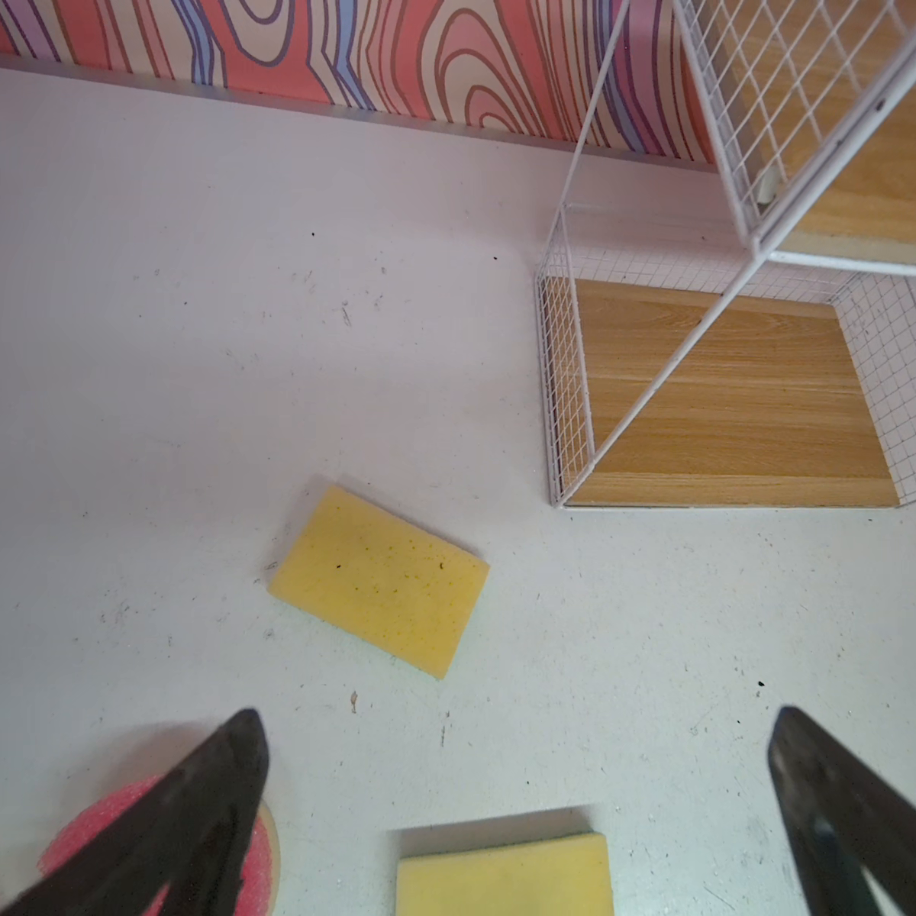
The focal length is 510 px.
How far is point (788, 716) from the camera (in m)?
0.09
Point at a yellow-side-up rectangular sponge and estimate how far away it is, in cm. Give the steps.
Pixel: (376, 577)
Edge pixels: (298, 537), (467, 622)
Size in the image = sqrt((467 - 298)^2 + (622 - 537)^2) = 189 px
Physical size: about 11.3 cm
Depth = focal length * physical size / size in the image = 510 * 11.3 / 189 = 30.5 cm
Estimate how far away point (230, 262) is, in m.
0.40
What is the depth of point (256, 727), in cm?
9.4
